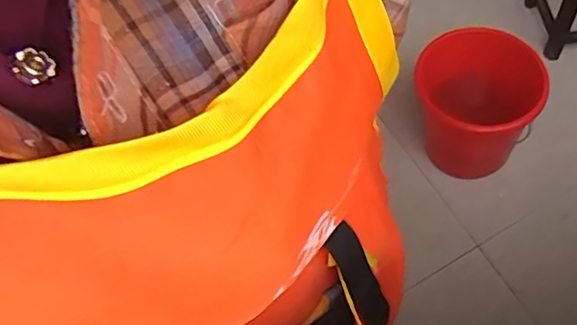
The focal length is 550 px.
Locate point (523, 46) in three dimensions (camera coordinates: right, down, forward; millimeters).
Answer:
(530, -264, 1187)

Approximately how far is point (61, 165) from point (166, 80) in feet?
0.158

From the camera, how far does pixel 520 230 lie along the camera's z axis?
1.266 metres

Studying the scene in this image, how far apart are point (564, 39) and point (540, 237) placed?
581mm

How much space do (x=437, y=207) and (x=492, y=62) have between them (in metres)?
0.382

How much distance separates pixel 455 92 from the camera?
1332 mm

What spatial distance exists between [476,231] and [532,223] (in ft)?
0.467

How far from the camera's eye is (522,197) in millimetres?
1312

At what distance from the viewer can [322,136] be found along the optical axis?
0.751 feet

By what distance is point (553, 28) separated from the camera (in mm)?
1469

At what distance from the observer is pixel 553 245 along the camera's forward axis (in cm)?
122.1

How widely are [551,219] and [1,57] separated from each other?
1.304 metres

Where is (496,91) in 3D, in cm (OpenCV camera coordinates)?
(49.7, -17.2, 126.3)

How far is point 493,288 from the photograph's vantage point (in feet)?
4.045

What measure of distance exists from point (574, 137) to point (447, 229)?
0.438 metres

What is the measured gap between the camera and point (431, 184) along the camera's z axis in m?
1.379

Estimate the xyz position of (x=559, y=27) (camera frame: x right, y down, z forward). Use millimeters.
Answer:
(756, -382, 1453)

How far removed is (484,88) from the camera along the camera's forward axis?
1.283 m
